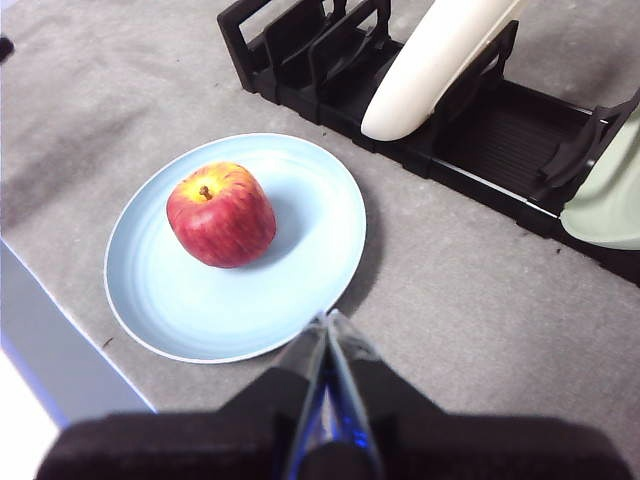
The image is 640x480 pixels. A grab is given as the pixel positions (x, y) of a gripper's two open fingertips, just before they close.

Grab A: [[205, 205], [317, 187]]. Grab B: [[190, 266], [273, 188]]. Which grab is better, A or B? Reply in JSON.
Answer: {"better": "B", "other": "finger_hits_object"}

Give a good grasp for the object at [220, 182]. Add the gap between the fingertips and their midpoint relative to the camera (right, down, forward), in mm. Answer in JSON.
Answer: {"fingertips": [[167, 251], [277, 188]], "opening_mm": 90, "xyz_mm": [-75, -14, 326]}

